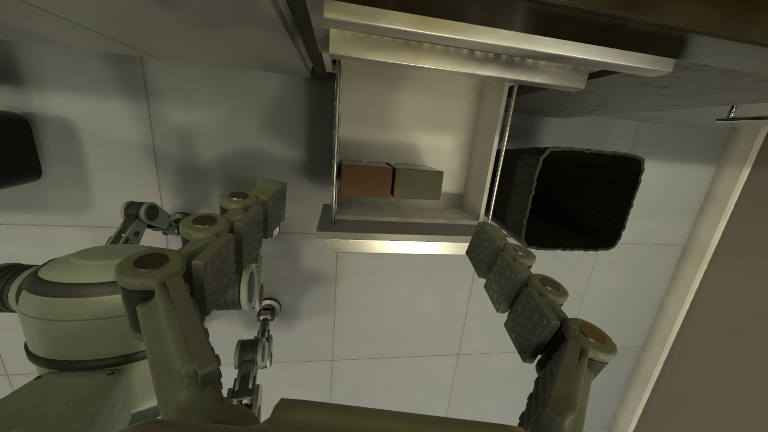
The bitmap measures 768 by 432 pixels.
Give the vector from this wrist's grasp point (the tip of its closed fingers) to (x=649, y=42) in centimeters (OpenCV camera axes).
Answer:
(17.4, -11.7, 2.7)

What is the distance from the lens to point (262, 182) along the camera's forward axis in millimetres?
135

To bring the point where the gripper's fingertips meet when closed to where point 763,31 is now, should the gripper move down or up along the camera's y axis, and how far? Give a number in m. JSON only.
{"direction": "up", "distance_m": 0.116}

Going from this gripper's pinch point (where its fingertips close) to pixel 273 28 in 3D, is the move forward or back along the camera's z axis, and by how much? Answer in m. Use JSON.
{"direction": "forward", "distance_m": 0.267}

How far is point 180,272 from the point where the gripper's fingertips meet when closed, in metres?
0.093

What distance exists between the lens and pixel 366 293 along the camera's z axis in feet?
3.787

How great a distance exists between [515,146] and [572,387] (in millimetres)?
1147

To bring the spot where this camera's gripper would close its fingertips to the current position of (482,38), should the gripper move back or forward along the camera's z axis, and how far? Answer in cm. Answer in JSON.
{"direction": "forward", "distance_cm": 15.8}

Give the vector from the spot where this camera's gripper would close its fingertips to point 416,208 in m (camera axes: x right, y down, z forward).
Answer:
(0.104, -0.028, 0.714)

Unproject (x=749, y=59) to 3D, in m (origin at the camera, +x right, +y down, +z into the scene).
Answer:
(0.255, -0.109, 0.189)

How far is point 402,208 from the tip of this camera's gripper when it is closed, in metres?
0.701

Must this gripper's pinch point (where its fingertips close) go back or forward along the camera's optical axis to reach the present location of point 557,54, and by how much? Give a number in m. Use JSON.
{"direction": "forward", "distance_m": 0.176}

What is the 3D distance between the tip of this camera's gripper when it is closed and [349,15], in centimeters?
25.3

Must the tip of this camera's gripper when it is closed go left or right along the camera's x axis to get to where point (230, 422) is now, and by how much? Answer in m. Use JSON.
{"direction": "left", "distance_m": 0.025}

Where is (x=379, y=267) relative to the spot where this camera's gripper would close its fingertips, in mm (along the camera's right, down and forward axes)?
(-18, 210, 980)

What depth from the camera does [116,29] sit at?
1.611 ft

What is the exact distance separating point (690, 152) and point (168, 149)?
2079mm

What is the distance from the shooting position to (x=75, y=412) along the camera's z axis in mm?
377

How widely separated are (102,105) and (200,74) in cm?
30.8

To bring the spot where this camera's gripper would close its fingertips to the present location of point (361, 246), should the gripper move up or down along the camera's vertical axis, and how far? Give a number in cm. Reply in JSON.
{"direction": "down", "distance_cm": 6.8}
